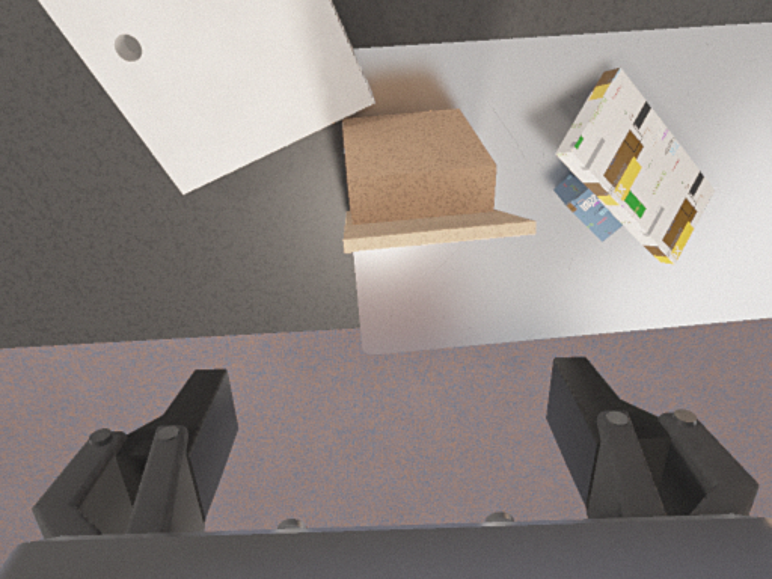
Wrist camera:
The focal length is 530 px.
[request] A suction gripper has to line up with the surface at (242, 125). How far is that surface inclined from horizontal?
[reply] 0°
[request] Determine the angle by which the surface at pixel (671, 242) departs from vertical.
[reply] 58°
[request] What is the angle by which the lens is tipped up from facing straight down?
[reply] 36°
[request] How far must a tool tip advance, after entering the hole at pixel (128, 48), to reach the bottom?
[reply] 2.4 cm
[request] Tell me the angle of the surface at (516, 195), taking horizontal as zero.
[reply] 0°
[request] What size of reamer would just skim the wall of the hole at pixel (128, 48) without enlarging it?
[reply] 1.9 cm
